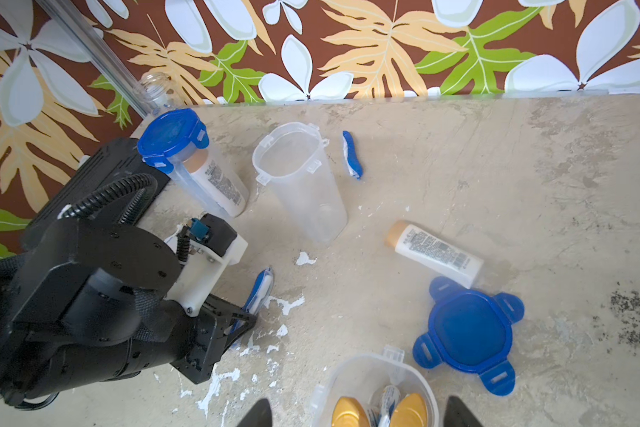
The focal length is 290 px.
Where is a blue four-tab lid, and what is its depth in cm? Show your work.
Position in the image: (176, 129)
Edges: (143, 159), (199, 119)
Size in the image = sqrt((199 - 143)^2 + (159 - 119)^2) = 69 px
Physical size ≈ 8.4 cm
Depth = focal length * physical size / size in the image = 290 * 8.4 / 69 = 35.3 cm
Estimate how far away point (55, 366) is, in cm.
18.7
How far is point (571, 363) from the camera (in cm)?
28.7
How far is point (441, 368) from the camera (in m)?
0.31
